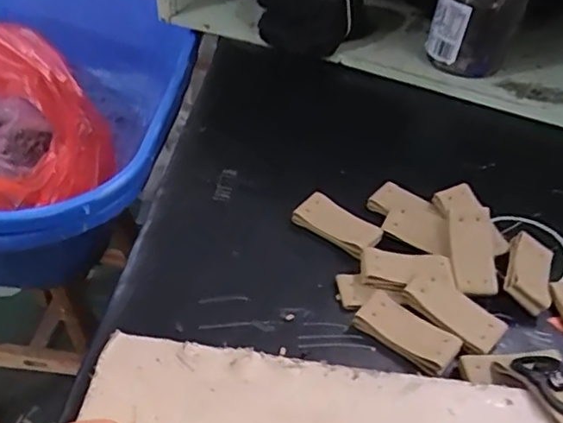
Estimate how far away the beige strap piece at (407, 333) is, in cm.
36.9
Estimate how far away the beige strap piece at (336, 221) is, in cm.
42.9
